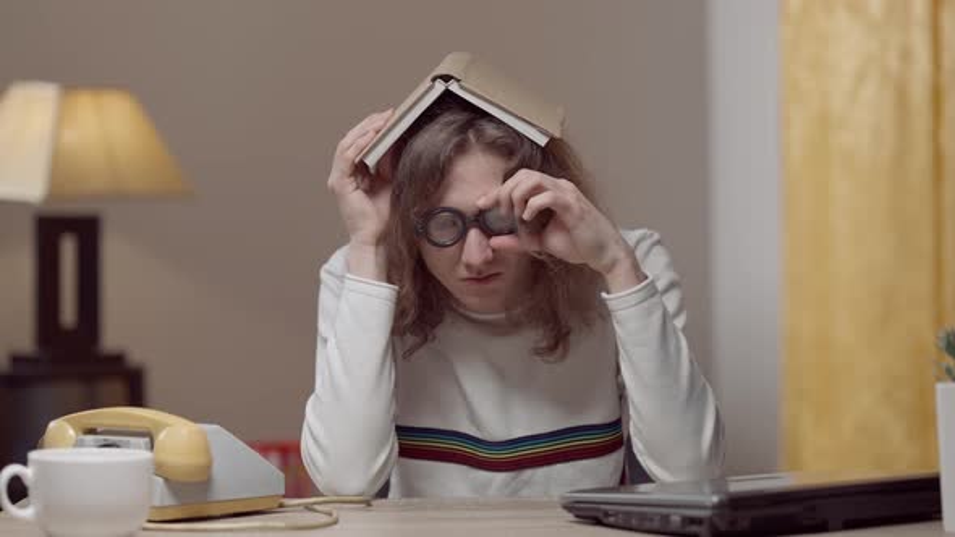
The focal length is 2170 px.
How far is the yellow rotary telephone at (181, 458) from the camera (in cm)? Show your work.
Opposite edges: (41, 438), (284, 496)
Real size parallel to the image plane ≈ 24.6 cm
Size in the image = sqrt((284 - 41)^2 + (496 - 438)^2) = 250 px
Depth = focal length * real size / size in the image = 2170 * 24.6 / 250 = 213.5 cm
